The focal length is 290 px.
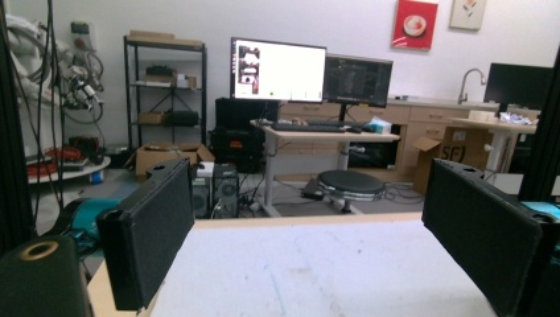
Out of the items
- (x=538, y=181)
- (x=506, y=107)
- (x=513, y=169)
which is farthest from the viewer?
(x=513, y=169)

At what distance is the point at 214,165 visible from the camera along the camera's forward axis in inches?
75.51

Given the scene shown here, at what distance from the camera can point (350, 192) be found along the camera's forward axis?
3.994 ft

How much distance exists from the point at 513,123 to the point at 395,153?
1017 mm

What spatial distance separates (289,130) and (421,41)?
255.4 cm

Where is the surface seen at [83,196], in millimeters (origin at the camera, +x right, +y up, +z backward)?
(-1470, -282, -2132)

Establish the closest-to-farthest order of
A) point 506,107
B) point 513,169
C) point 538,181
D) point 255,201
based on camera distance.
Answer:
point 538,181
point 255,201
point 506,107
point 513,169

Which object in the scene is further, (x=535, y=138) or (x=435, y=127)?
(x=435, y=127)

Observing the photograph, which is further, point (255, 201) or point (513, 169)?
point (513, 169)

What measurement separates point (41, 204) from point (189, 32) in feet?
6.468

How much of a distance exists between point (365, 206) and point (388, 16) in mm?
2205

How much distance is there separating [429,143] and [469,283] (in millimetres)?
2496

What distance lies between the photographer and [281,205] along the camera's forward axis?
231.2cm

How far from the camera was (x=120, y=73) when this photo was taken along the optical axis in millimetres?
2837

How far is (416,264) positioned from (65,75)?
2.879 metres

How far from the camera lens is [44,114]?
7.292 ft

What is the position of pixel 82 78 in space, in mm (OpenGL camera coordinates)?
(-1676, 677, -2411)

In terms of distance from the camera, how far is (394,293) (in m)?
0.344

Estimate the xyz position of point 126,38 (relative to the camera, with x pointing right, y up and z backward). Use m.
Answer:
(-1.366, 1.059, -2.524)

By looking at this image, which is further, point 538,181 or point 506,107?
point 506,107

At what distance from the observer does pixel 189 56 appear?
2981 millimetres

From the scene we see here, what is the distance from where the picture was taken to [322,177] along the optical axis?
133.9cm

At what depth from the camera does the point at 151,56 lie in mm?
2916
